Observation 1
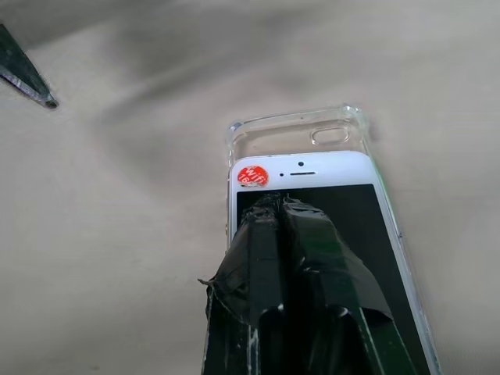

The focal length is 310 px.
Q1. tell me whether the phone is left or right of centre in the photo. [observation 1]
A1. right

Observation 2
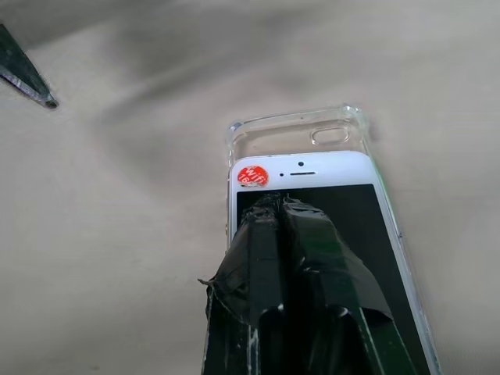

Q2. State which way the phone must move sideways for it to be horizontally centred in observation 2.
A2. left

